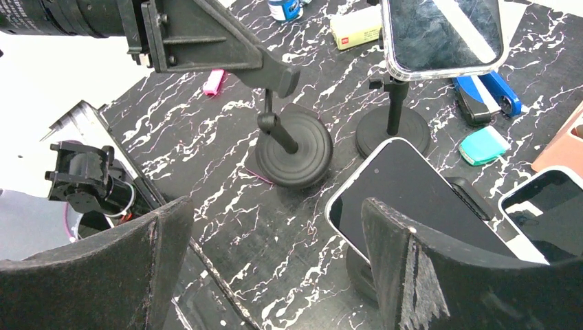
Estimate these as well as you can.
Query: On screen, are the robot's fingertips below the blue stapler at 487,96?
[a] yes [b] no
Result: [a] yes
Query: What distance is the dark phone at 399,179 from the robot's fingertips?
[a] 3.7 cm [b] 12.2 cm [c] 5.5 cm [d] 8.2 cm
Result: [d] 8.2 cm
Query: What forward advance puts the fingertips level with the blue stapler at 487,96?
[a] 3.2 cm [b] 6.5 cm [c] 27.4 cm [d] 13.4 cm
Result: [c] 27.4 cm
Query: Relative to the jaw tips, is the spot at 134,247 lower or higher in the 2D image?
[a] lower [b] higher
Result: [a] lower
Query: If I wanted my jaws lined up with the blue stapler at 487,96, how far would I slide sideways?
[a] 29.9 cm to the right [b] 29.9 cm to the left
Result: [a] 29.9 cm to the right
